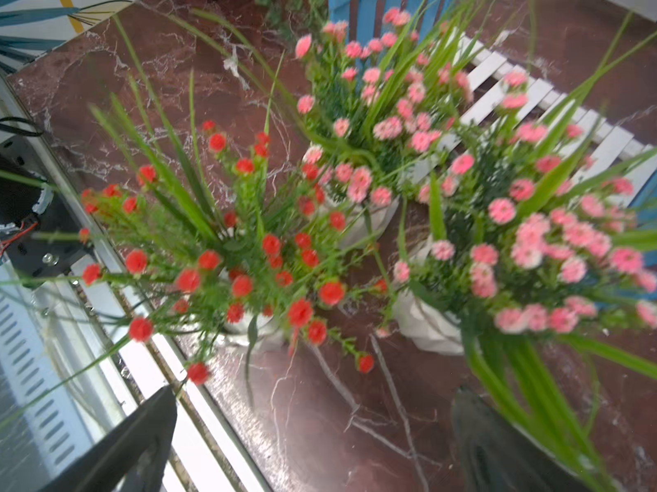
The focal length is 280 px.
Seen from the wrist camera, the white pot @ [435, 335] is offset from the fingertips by 8.8 centimeters right.
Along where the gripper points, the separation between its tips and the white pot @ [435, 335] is 9.0 centimeters.
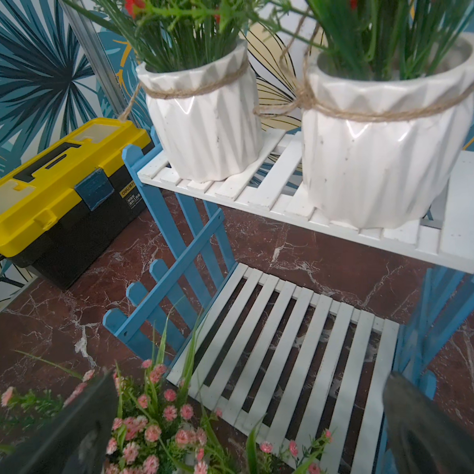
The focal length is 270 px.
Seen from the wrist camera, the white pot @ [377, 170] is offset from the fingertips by 6.5 centimeters right.
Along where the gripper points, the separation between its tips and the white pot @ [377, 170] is 7.4 centimeters.
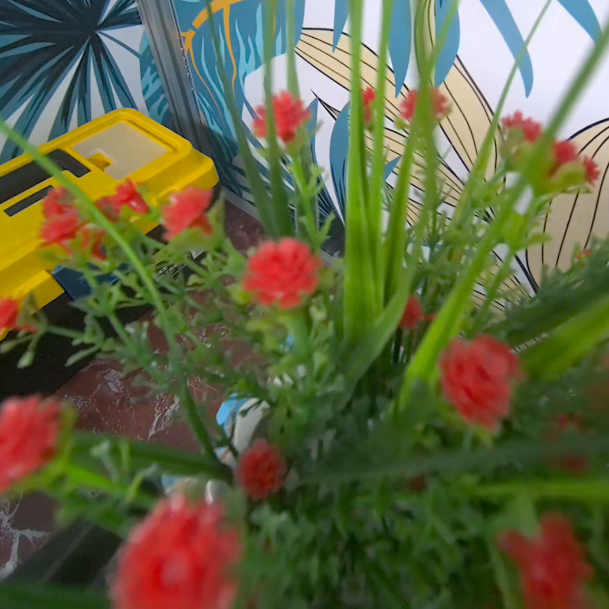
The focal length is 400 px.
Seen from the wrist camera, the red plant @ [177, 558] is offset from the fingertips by 2.3 centimeters left.
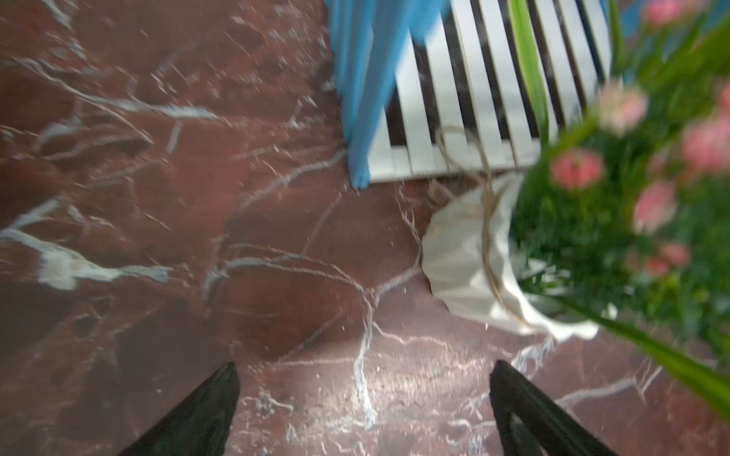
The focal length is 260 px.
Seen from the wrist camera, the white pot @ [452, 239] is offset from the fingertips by 5.3 centimeters right.
